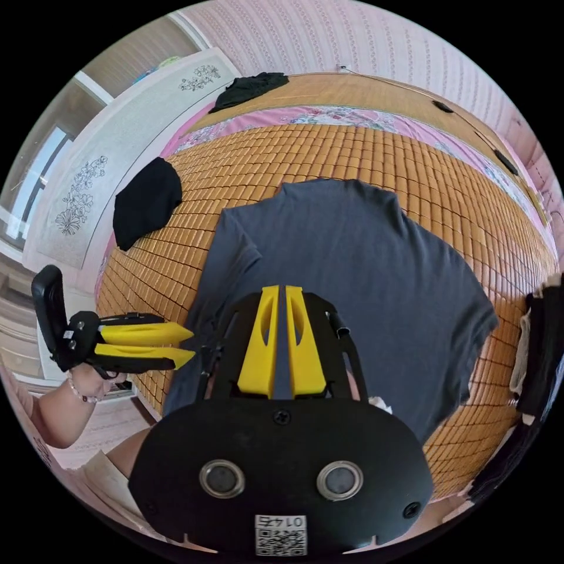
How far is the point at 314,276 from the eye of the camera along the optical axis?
0.714ft

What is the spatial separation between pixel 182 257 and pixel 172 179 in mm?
267

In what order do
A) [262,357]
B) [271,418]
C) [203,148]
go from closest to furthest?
[271,418] < [262,357] < [203,148]

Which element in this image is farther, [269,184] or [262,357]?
[269,184]

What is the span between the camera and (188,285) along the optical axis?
10.80 inches

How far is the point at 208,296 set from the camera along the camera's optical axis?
25.2cm

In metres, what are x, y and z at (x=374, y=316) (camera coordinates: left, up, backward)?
(-0.116, -0.036, -0.186)

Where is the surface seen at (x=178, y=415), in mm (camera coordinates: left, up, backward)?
(36, -45, -40)

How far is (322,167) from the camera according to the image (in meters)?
0.259

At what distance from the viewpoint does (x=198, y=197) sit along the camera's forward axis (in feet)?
1.085

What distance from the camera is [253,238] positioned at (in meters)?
0.256

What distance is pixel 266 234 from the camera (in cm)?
25.2

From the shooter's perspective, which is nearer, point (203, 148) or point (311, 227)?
point (311, 227)

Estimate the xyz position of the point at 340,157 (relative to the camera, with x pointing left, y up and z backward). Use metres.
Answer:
(-0.115, 0.255, -0.254)

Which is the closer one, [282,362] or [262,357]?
[262,357]

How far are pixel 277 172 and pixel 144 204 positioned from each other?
1.081ft

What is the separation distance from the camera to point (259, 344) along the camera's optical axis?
75 millimetres

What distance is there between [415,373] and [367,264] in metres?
0.160

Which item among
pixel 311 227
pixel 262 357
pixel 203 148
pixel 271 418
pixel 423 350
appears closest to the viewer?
pixel 271 418

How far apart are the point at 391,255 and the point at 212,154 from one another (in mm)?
545

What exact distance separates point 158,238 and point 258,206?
11.56 inches

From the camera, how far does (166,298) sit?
0.285 meters

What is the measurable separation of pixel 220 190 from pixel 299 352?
1.234 ft
